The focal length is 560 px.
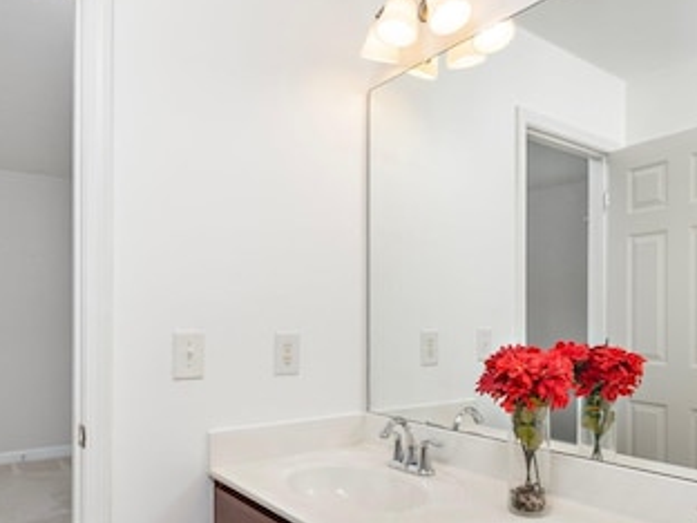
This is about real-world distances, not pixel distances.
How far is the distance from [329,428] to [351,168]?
0.85 meters

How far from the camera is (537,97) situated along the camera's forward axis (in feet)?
5.04

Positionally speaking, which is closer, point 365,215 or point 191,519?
point 191,519

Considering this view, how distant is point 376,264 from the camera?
1888mm

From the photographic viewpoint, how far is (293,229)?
5.77 ft

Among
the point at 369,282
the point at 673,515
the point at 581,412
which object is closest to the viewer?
the point at 673,515

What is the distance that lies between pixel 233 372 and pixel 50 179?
14.0 ft

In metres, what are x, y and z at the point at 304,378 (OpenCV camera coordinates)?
(-0.14, 0.38, 1.73)

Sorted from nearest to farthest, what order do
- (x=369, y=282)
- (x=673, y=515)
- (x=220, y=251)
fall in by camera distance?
(x=673, y=515)
(x=220, y=251)
(x=369, y=282)

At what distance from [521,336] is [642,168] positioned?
49 centimetres

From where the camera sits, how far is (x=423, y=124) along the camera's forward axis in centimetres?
185

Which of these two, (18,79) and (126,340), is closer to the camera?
(126,340)

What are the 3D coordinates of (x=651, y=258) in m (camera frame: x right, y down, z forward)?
(0.67, 0.00, 1.26)

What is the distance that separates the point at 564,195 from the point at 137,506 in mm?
1351

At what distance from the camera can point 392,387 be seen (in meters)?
1.79

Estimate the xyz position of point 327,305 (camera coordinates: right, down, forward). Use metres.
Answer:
(-0.07, 0.15, 1.80)

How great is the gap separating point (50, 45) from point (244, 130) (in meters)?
1.56

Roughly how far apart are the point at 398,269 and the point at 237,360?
601 mm

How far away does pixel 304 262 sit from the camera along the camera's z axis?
1.77 meters

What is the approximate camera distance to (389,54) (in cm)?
183

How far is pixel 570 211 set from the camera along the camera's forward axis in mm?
1443

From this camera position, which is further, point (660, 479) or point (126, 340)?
point (126, 340)

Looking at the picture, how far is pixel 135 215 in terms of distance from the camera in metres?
1.47
